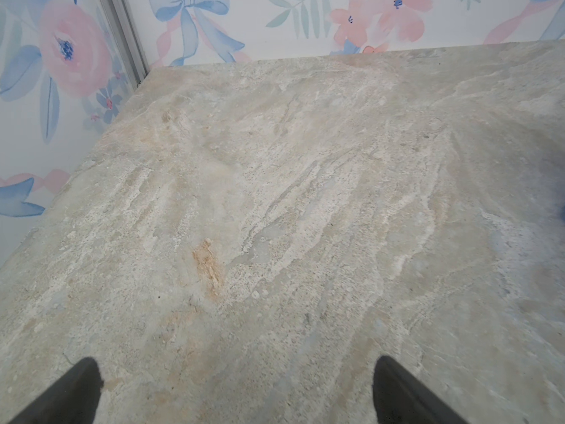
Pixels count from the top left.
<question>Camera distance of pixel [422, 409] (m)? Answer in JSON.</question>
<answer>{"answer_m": 0.077}</answer>
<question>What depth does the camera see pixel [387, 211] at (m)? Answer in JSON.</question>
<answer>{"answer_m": 0.271}</answer>
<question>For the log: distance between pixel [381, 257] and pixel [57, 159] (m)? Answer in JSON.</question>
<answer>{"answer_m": 0.421}</answer>
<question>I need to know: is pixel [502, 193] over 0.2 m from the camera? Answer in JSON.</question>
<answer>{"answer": true}</answer>
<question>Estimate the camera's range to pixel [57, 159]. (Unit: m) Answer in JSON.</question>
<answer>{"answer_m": 0.352}</answer>
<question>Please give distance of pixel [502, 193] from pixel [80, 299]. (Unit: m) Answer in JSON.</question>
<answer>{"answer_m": 0.373}</answer>
